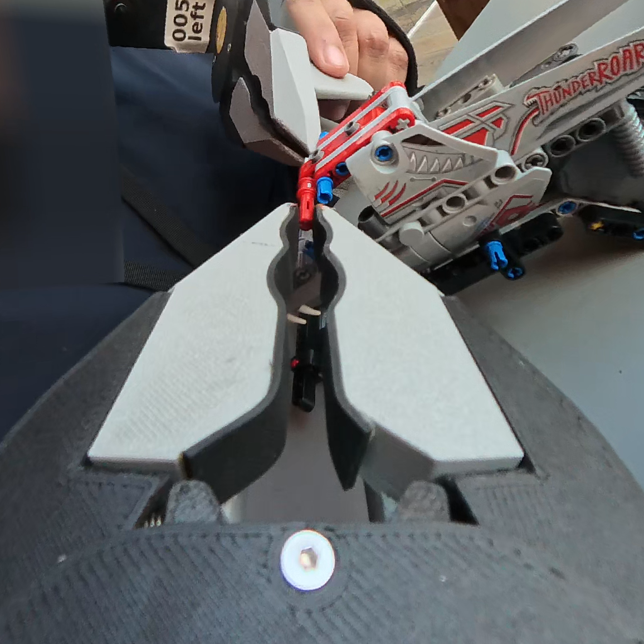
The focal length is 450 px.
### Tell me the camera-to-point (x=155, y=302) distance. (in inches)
3.6

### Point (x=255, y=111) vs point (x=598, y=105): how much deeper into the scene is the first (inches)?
2.9

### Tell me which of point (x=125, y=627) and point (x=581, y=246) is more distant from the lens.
point (x=581, y=246)

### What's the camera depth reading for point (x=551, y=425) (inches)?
2.9

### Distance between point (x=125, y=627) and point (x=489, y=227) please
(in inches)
5.8

